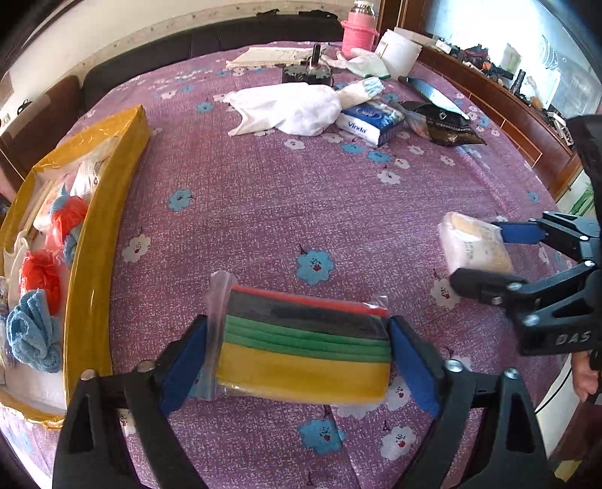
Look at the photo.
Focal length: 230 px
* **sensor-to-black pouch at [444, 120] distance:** 20.6 cm
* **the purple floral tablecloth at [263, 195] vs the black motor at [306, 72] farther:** the black motor
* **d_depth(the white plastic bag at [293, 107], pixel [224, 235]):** 3.5 cm
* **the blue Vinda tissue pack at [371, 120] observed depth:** 19.0 cm
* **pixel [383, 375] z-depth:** 9.0 cm
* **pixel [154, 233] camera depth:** 14.2 cm
